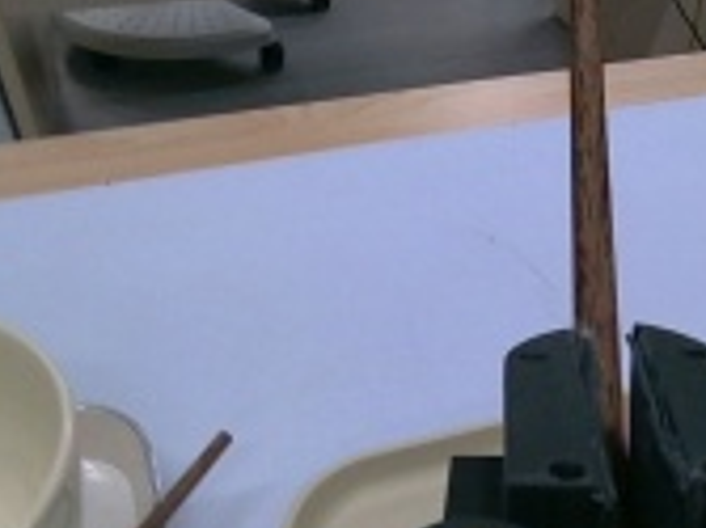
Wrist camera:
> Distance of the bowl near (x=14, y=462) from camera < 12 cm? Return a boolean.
false
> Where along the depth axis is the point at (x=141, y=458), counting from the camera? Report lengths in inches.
11.2 in
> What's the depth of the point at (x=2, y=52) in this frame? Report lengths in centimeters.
141.7 cm
